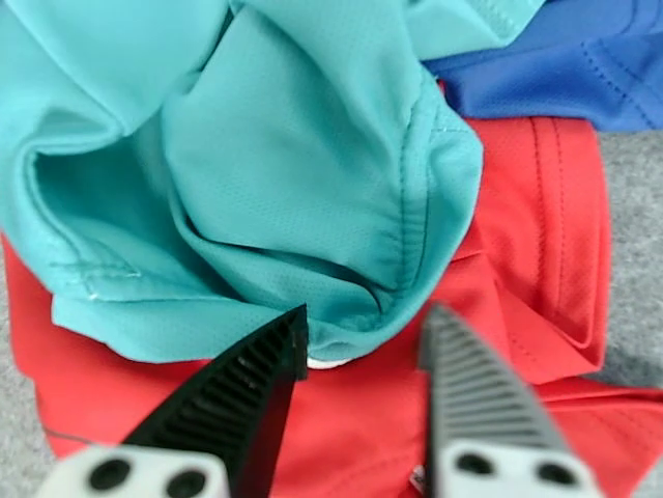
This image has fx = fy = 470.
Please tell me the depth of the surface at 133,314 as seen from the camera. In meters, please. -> 0.128 meters.
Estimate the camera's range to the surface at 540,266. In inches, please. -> 5.8 inches.
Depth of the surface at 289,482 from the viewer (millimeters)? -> 132 millimeters.
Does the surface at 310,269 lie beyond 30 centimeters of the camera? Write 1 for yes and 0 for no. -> 0
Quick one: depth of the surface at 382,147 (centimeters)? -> 12.6 centimeters.
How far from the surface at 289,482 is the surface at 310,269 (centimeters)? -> 6.0 centimeters.
